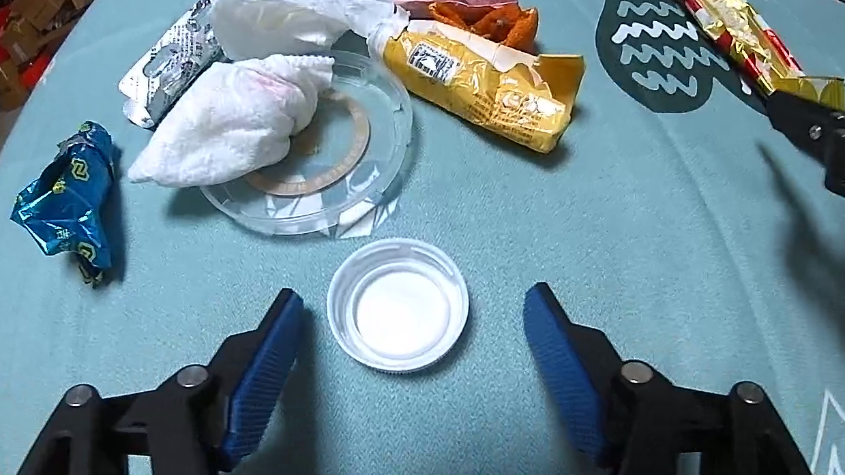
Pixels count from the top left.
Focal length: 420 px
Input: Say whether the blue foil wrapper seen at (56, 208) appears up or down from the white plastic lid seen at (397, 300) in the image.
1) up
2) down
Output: 1) up
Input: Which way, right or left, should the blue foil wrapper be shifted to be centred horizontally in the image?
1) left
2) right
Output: 2) right
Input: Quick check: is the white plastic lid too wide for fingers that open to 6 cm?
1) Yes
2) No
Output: 2) No
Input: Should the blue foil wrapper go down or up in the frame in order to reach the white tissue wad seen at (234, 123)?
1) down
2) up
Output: 2) up
